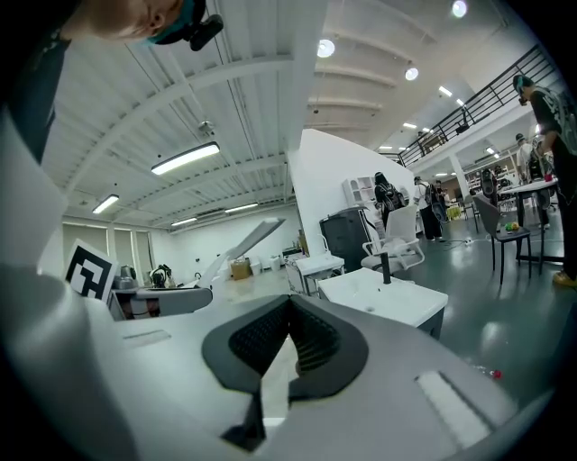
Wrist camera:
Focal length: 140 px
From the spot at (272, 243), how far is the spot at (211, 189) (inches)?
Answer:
118.9
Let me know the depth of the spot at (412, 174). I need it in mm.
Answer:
3284
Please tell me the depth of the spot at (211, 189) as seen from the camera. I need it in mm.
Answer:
3275
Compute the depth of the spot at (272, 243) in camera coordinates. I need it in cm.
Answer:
536.1
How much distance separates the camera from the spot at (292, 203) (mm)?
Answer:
5265
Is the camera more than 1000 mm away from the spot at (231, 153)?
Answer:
Yes.
